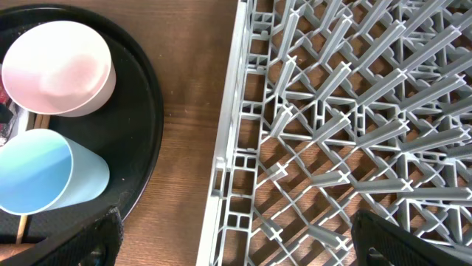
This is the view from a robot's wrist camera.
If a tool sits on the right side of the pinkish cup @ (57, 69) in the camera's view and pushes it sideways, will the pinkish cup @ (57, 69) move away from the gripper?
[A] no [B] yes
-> B
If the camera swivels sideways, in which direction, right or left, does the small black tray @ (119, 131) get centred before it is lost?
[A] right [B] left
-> B
